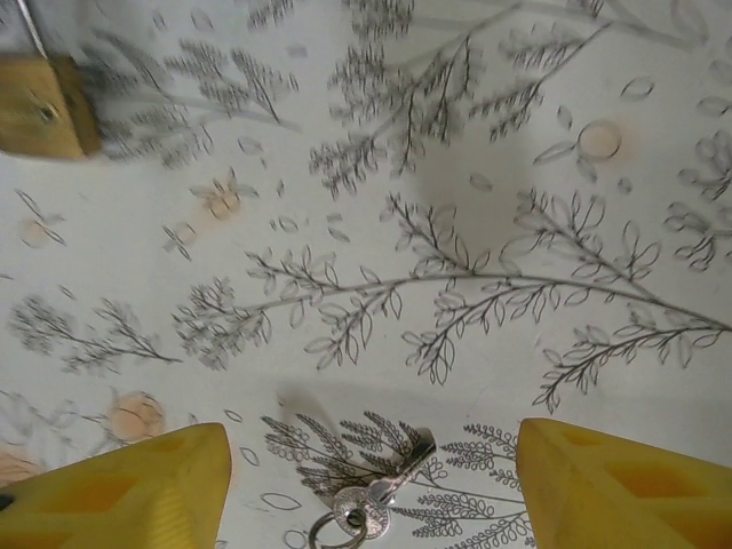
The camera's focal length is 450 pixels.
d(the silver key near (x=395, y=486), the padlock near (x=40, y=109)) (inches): 5.3
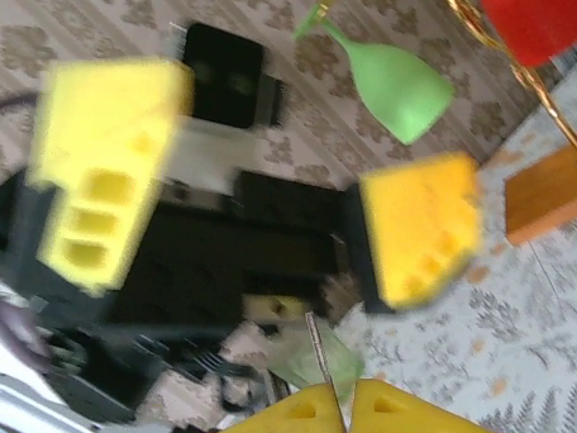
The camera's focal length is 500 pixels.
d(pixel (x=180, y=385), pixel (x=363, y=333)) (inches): 12.5
